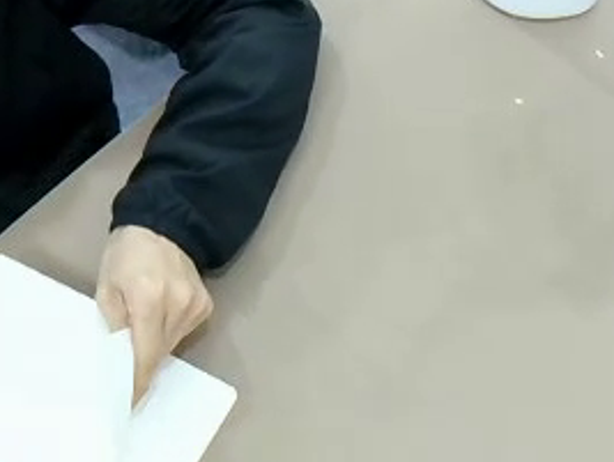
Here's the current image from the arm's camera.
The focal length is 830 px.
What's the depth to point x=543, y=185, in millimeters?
657 millimeters.
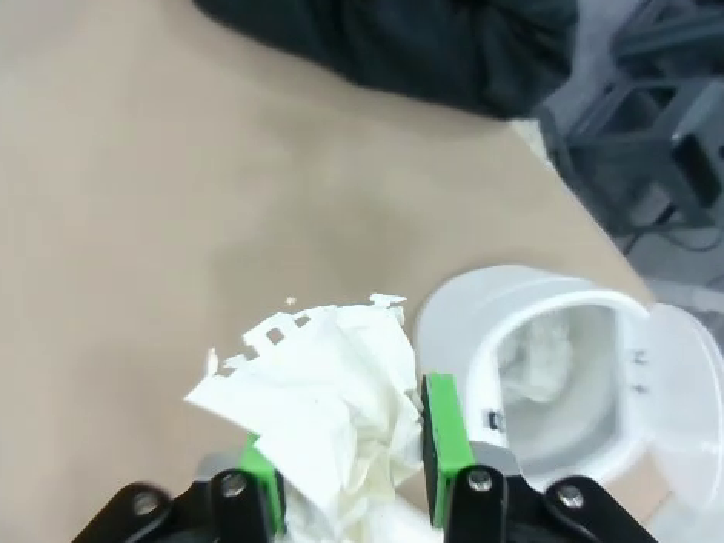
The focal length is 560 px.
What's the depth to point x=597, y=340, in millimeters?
375 millimeters.
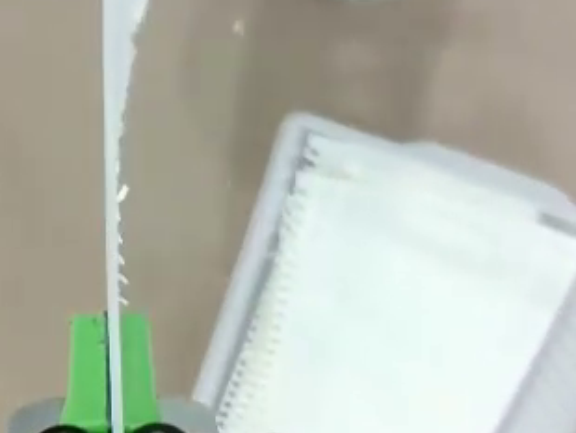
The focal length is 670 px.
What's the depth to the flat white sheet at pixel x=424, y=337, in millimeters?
420 millimeters.
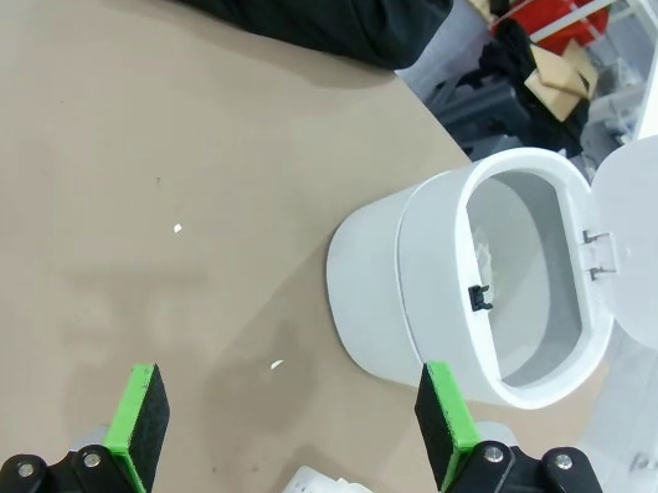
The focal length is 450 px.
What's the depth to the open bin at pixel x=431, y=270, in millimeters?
202 millimeters.
